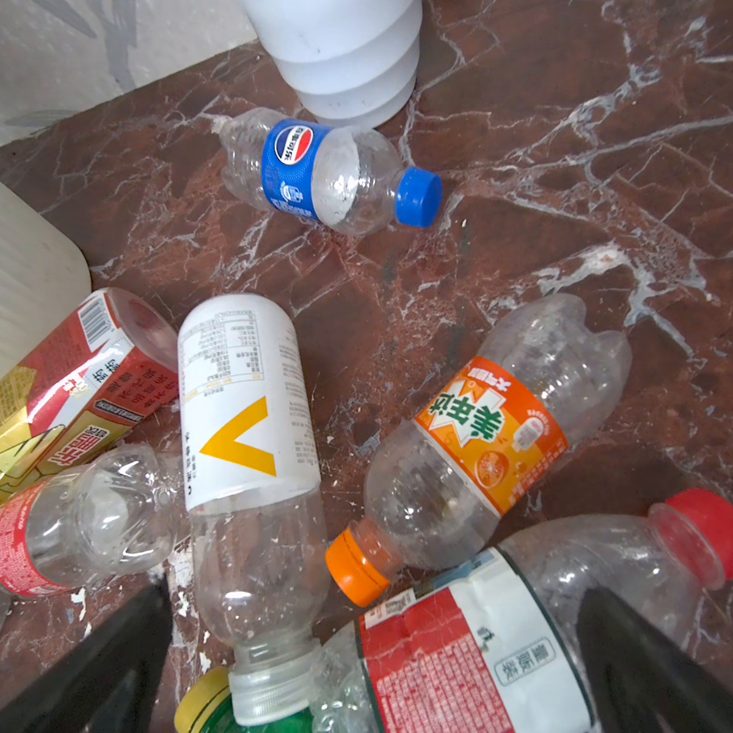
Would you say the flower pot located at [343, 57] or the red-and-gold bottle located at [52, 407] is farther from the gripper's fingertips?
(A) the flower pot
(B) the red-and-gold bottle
(A)

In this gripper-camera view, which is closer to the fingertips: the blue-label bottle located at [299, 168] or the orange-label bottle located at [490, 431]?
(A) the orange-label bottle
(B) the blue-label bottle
(A)

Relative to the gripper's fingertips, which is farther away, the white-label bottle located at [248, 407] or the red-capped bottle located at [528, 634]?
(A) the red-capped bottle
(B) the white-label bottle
(B)

